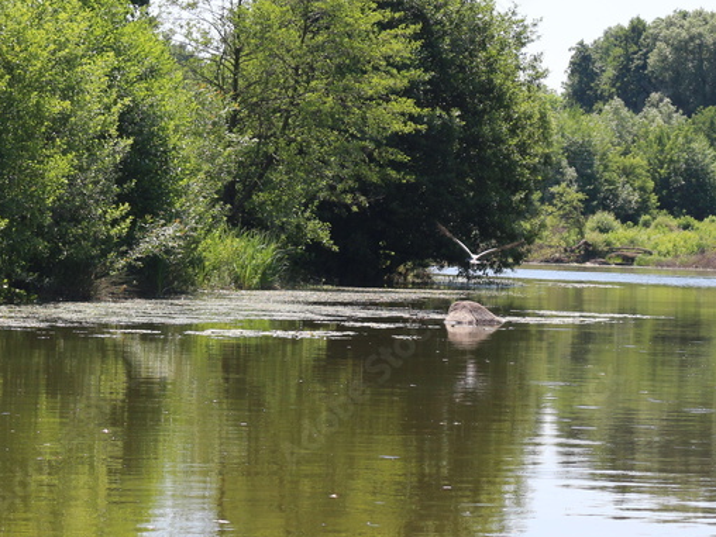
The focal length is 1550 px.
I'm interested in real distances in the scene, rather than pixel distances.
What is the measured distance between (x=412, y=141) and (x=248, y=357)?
35283mm

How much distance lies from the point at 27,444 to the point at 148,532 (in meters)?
4.19

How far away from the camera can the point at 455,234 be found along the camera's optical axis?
61.1 meters

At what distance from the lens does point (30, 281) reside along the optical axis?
39.3 meters

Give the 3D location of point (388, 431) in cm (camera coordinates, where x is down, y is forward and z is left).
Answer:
(168, 1607, -31)

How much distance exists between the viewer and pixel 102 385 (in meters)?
19.6

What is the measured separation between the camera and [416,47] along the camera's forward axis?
5648cm

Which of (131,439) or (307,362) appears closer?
(131,439)

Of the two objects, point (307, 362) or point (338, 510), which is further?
point (307, 362)

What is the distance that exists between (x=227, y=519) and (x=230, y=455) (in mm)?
3023

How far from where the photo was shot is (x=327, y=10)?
172ft

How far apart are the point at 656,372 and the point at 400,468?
11.1 metres

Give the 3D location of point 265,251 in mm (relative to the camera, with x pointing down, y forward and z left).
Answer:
(-543, 49559, 2929)

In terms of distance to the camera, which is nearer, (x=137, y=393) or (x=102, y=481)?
(x=102, y=481)

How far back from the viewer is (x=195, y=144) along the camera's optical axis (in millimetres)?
47983

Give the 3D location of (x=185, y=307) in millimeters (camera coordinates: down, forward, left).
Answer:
(942, 37656, 4146)

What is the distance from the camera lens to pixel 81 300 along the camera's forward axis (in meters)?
39.8

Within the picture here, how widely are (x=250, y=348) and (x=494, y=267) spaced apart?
39.2 metres

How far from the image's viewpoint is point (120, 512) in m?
11.3

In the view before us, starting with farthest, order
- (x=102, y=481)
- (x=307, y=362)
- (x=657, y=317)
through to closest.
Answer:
1. (x=657, y=317)
2. (x=307, y=362)
3. (x=102, y=481)

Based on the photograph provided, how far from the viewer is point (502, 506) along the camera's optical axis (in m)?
12.0

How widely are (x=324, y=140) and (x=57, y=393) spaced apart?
115 ft

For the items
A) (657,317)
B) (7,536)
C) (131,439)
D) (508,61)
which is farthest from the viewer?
(508,61)
